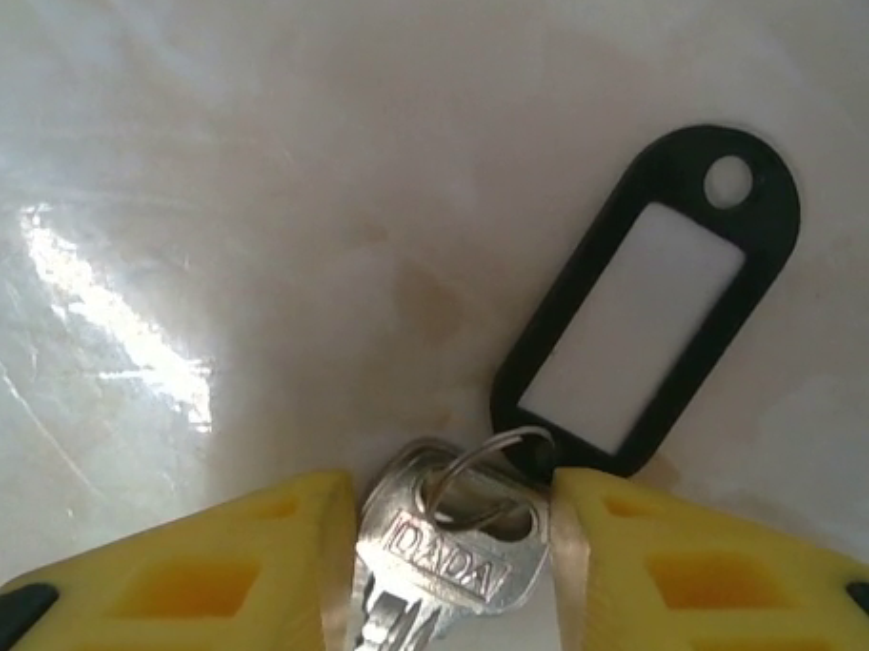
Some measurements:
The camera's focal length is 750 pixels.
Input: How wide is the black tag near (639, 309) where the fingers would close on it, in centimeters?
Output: 2.2 cm
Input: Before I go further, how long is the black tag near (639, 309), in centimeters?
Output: 4.4 cm
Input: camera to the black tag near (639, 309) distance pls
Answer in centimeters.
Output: 8.9 cm
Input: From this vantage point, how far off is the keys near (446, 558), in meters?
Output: 0.098 m
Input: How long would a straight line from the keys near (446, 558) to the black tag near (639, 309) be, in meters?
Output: 0.042 m
